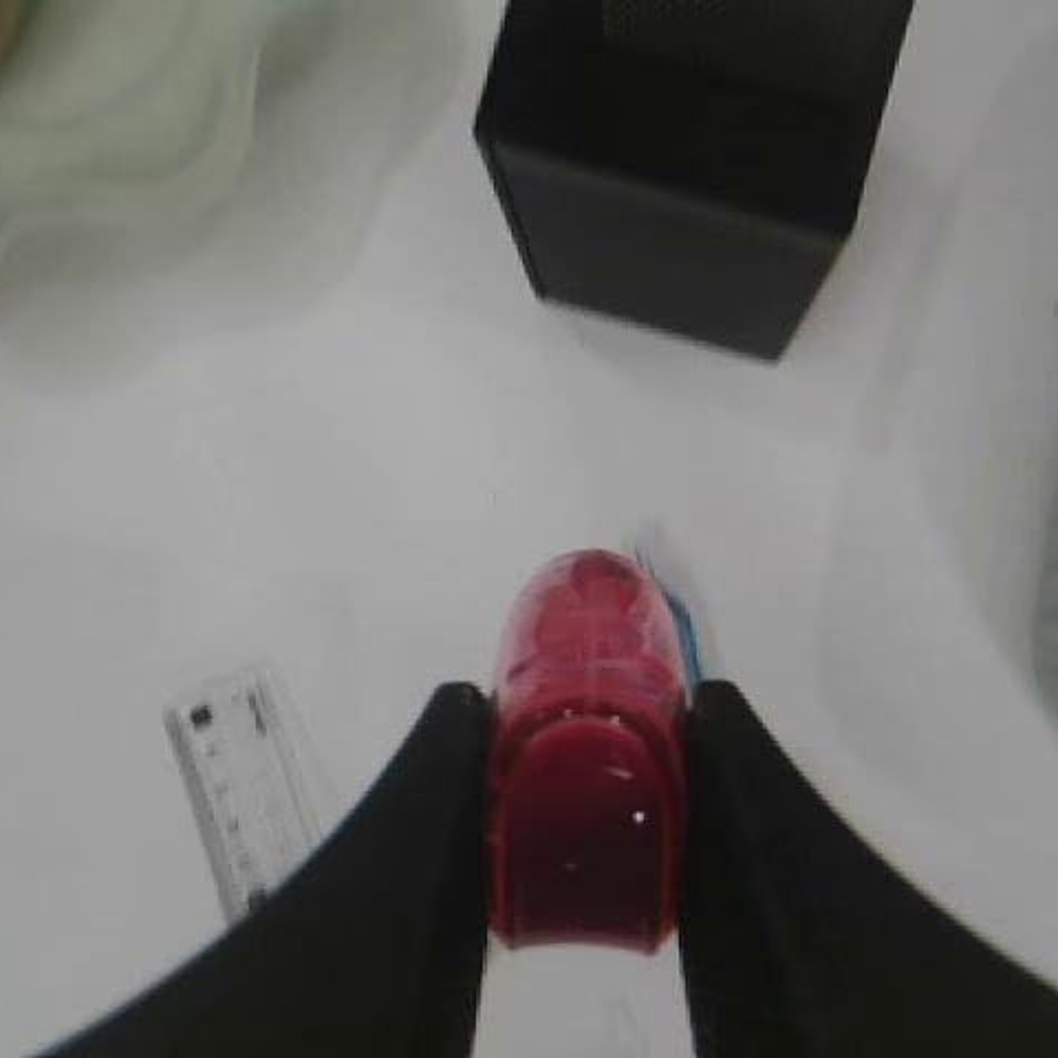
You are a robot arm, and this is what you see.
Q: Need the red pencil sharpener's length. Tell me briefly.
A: Probably 44 mm.
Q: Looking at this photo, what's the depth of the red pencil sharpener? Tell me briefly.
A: That's 102 mm.
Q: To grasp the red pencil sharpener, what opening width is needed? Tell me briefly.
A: My estimate is 19 mm.
